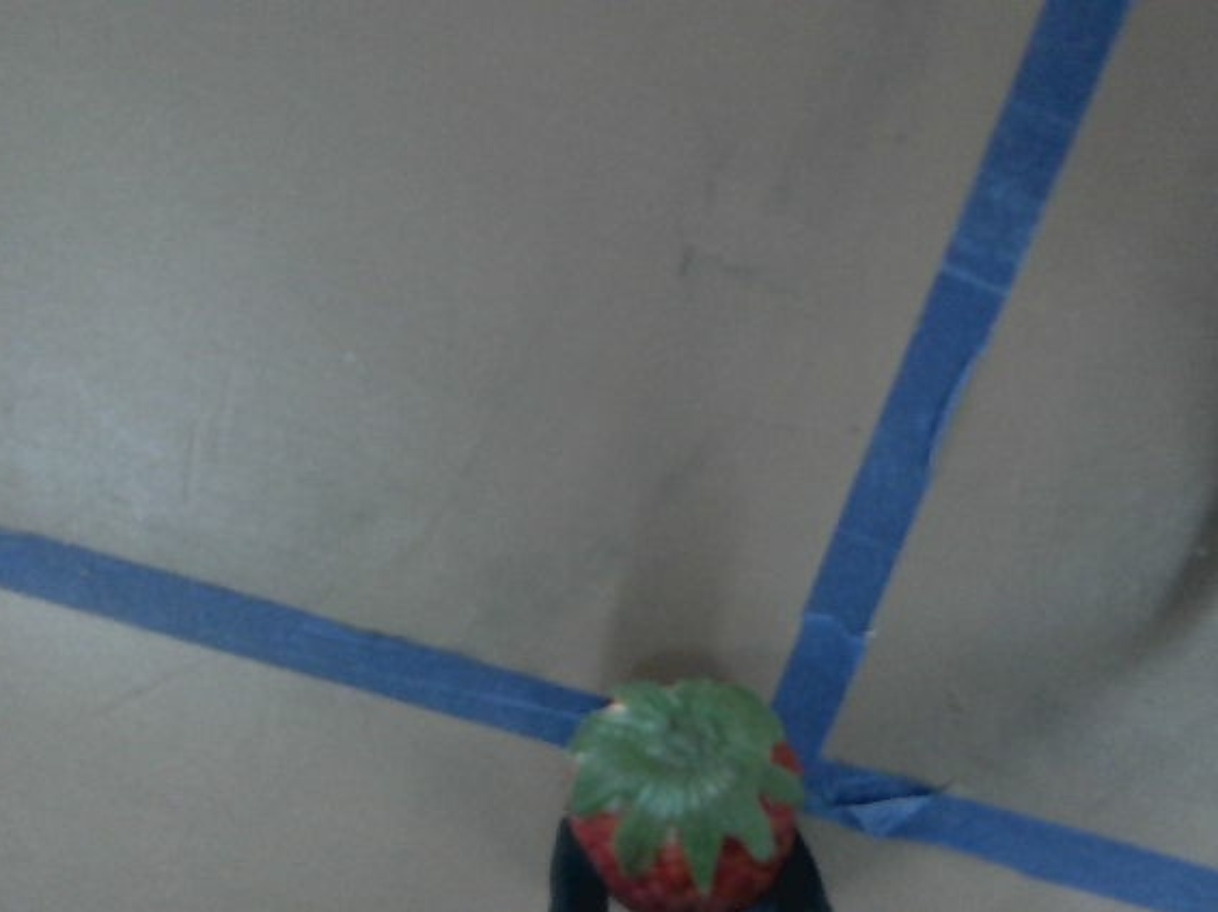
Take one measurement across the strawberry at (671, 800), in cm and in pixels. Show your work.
Actual size ≈ 3.0 cm
Endpoints: (572, 800), (800, 800)
Size in pixels = 800 - 572 = 228 px
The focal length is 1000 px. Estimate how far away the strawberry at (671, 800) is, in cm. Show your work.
Depth = focal length · actual size / size in pixels = 1000 · 3.0 / 228 = 13.2 cm
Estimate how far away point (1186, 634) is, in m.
0.143
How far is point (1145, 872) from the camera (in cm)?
15.5
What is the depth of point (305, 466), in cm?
13.8
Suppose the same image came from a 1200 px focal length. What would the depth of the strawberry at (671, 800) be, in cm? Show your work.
Depth = focal length · actual size / size in pixels = 1200 · 3.0 / 228 = 15.8 cm
